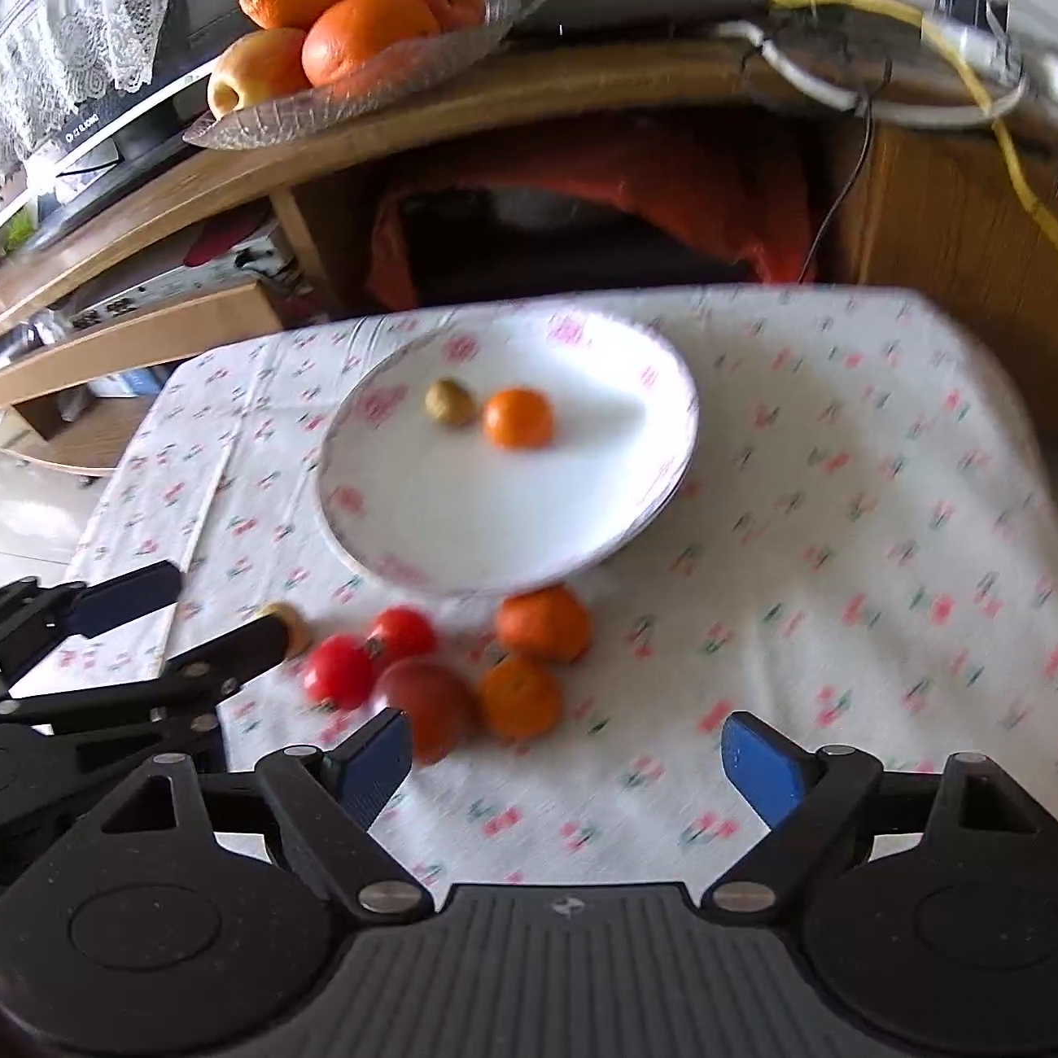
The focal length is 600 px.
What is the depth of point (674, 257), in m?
0.40
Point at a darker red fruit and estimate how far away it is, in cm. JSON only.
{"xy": [427, 701], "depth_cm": 20.7}
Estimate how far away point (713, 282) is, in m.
0.40
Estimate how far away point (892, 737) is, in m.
0.20
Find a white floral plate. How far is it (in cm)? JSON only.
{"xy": [423, 522], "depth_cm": 27.8}
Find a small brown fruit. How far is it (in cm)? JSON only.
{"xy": [449, 401], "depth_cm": 29.0}
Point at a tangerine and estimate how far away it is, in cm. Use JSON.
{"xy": [518, 417], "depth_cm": 27.3}
